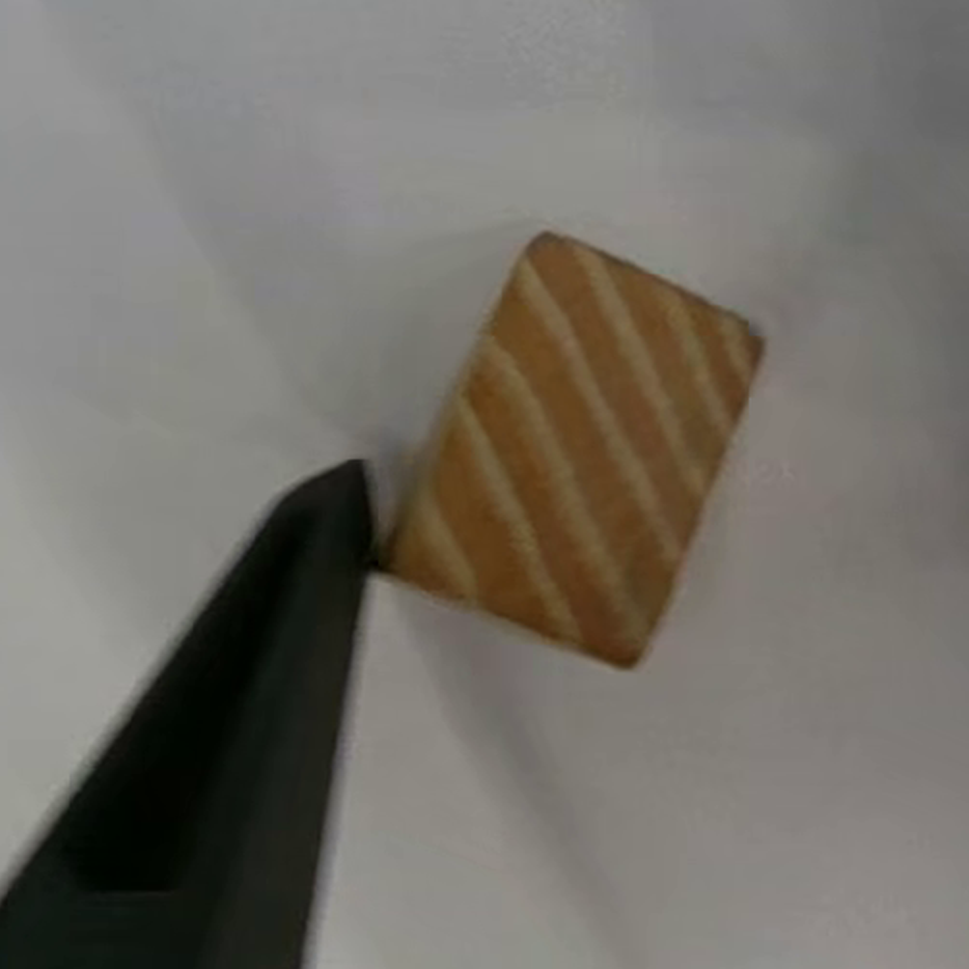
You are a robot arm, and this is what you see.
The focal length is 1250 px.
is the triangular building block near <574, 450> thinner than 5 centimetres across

Yes.

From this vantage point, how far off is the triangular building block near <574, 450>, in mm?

Approx. 120 millimetres.

